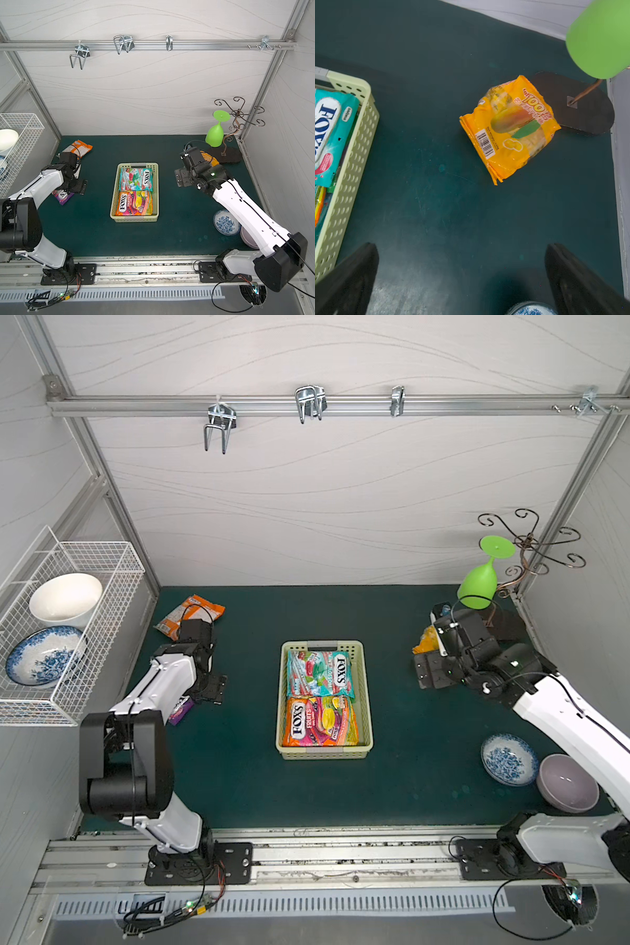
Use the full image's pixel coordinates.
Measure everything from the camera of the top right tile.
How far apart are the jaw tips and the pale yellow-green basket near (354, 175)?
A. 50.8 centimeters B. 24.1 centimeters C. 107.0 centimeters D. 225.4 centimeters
B
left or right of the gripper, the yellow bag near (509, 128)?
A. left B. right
B
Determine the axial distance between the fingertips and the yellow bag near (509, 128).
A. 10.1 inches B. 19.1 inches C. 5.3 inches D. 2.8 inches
A
